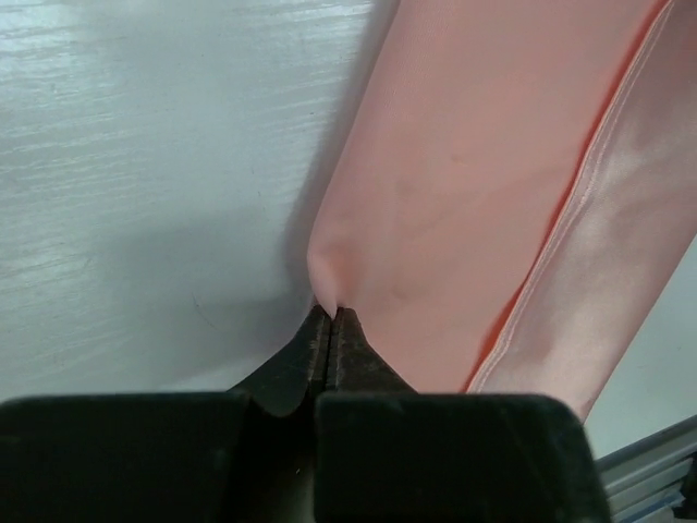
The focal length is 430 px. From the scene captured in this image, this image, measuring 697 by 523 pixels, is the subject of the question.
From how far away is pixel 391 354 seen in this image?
6.84 inches

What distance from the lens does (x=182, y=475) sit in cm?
3.0

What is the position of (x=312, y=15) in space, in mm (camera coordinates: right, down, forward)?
(-11, -67, 113)

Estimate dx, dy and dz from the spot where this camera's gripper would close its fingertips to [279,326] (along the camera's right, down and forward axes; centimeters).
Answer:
(-2.0, 0.4, 0.1)

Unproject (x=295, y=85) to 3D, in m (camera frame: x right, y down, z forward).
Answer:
(-0.016, -0.051, 0.119)

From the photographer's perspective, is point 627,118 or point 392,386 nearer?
point 392,386

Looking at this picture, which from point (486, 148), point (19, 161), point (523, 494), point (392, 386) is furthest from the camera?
point (486, 148)

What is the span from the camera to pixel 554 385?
224mm

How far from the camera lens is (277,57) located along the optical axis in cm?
11.5

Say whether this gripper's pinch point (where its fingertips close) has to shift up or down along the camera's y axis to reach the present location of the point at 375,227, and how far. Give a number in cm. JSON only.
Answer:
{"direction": "up", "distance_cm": 3.0}

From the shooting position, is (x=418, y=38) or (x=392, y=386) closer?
(x=392, y=386)

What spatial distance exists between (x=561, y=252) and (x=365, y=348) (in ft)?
0.404

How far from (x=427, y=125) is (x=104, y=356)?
0.126 m

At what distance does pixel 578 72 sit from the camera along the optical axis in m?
0.150

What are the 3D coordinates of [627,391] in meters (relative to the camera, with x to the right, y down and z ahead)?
(0.167, 0.075, 0.255)

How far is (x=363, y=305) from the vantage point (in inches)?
6.21

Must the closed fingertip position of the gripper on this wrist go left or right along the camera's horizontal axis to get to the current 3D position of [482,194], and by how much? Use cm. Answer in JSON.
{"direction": "right", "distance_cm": 5.4}

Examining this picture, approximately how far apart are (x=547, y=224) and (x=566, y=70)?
0.059 m

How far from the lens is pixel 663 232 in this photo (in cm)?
20.3

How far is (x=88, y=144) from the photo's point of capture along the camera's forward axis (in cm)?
10.8

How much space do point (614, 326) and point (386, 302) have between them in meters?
0.139

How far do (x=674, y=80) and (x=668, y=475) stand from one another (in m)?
0.317

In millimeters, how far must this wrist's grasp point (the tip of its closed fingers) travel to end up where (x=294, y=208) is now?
40

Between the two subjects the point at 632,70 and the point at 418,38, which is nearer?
the point at 418,38

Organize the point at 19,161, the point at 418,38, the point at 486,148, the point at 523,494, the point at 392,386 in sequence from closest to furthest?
1. the point at 523,494
2. the point at 392,386
3. the point at 19,161
4. the point at 418,38
5. the point at 486,148

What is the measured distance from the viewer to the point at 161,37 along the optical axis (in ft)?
0.340
